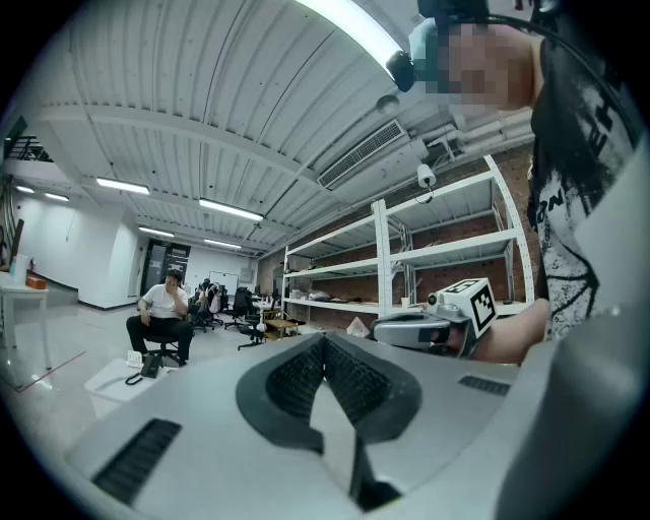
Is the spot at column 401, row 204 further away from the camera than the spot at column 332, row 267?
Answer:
no
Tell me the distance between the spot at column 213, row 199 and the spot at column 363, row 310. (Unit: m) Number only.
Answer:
3.49
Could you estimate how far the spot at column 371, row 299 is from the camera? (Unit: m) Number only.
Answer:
2.01
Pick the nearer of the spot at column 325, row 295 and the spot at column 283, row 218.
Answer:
spot at column 325, row 295
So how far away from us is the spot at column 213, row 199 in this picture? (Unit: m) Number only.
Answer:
2.73
